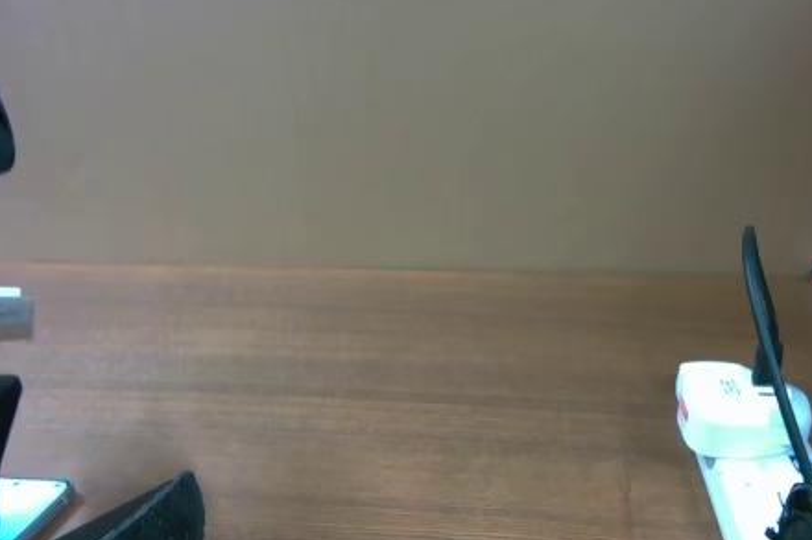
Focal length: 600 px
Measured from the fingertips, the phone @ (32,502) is 35.8 centimeters away.
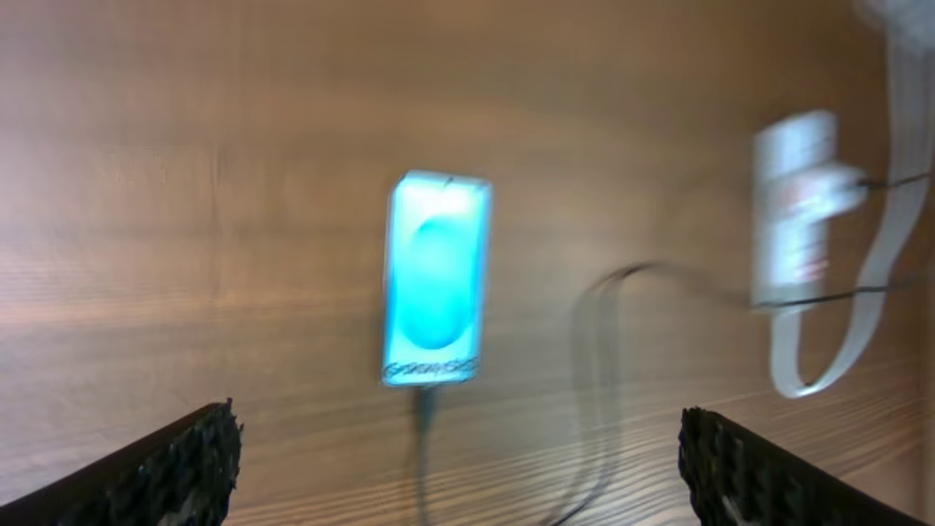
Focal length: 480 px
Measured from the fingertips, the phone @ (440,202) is 25.2 centimeters away.
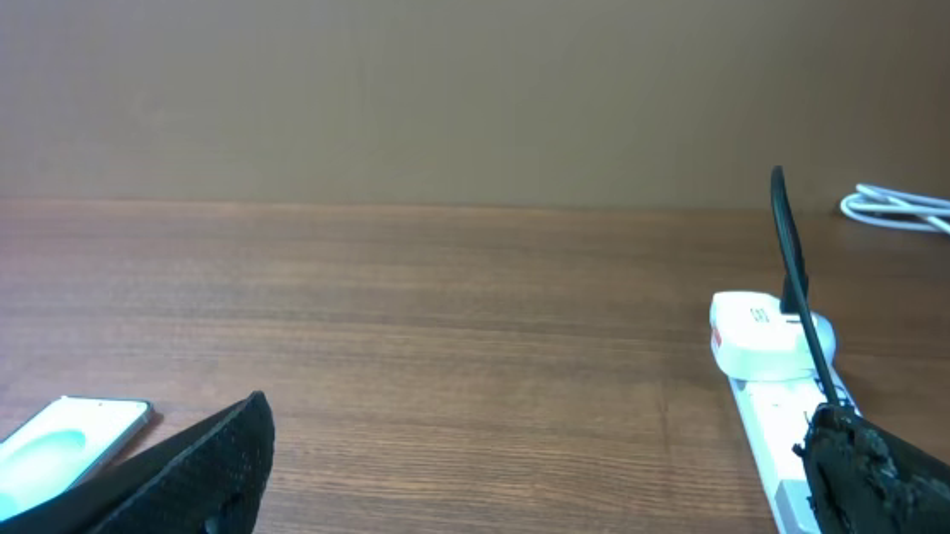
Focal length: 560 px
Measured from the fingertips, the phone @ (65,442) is 36.5 centimeters away.
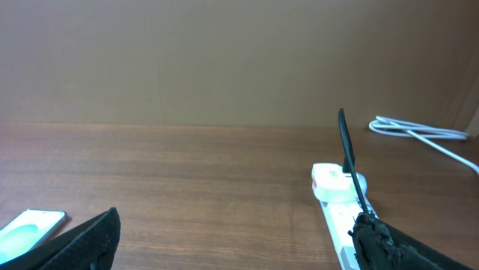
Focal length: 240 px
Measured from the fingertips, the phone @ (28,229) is 36.5 centimeters away.
